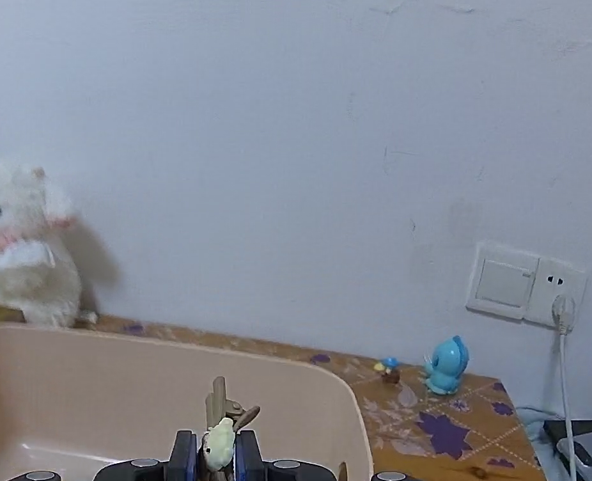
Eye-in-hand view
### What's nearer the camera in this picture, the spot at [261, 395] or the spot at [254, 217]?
the spot at [261, 395]

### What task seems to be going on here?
Moving a small toy with a gripper

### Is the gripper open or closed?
The gripper looks mostly closed, with its jaws around a small pale item.

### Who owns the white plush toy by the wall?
Can't tell from the photo

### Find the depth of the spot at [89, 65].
22.1 in

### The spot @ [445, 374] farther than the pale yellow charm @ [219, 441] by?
16.7 in

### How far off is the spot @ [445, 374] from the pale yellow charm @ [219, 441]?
18.9 in

